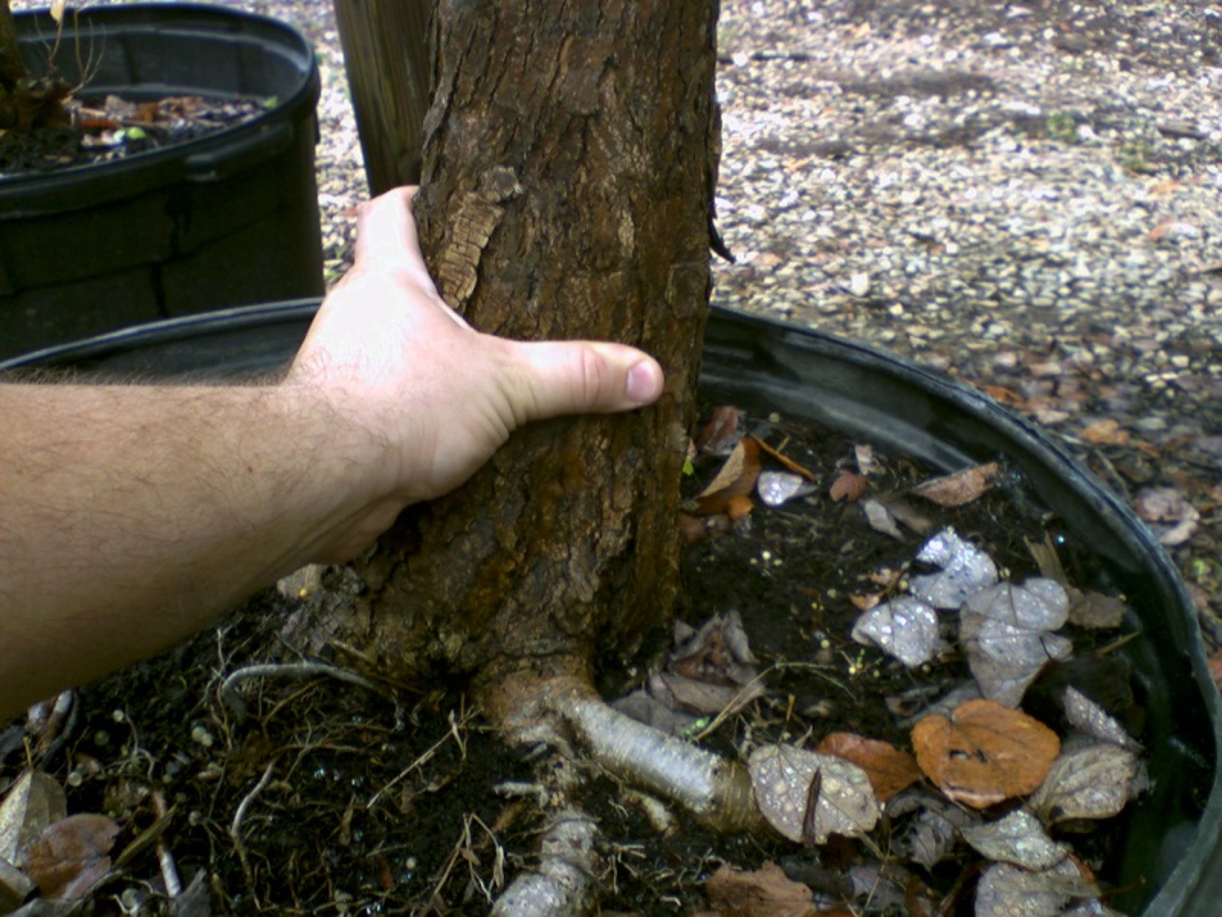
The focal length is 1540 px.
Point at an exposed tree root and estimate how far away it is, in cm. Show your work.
Position in the image: (665, 766)
Edges: (555, 703), (764, 823)
Apparent size = √((764 − 555)² + (823 − 703)²) = 241 px
Physical size ≈ 12.3 cm
Depth = focal length × physical size ÷ apparent size = 1540 × 12.3 ÷ 241 = 78.6 cm
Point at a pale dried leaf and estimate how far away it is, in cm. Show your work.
Position in the image: (795, 787)
Edges: (747, 767), (877, 818)
Apparent size = √((877 − 747)² + (818 − 767)²) = 140 px
Physical size ≈ 7.0 cm
Depth = focal length × physical size ÷ apparent size = 1540 × 7.0 ÷ 140 = 77.0 cm
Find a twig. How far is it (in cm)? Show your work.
Position in the image: (289, 674)
Edges: (222, 682), (375, 682)
Apparent size = 375 − 222 = 153 px
Physical size ≈ 8.3 cm
Depth = focal length × physical size ÷ apparent size = 1540 × 8.3 ÷ 153 = 83.5 cm
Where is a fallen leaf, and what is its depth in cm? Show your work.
Position in the image: (984, 752)
Edges: (912, 748), (1056, 755)
Apparent size = √((1056 − 912)² + (755 − 748)²) = 144 px
Physical size ≈ 7.5 cm
Depth = focal length × physical size ÷ apparent size = 1540 × 7.5 ÷ 144 = 80.2 cm
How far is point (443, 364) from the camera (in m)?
0.74
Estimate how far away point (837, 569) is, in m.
0.93
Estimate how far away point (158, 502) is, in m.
0.68
